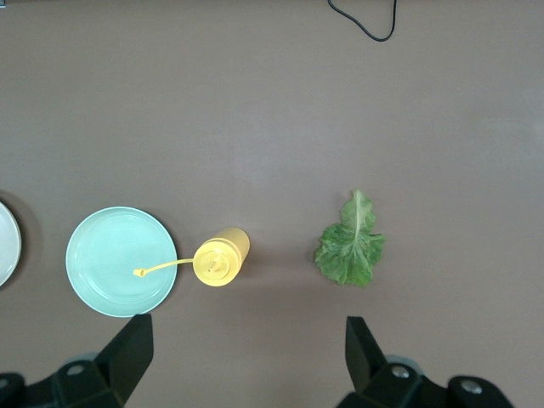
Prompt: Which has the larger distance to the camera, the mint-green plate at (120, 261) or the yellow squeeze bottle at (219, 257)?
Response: the mint-green plate

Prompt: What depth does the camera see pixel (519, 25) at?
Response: around 58.1 cm

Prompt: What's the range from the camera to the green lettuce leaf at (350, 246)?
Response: around 58.0 cm

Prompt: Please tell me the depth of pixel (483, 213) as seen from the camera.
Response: around 59.5 cm

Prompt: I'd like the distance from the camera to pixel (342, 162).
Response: around 59.4 cm

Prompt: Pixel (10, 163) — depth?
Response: around 59.8 cm

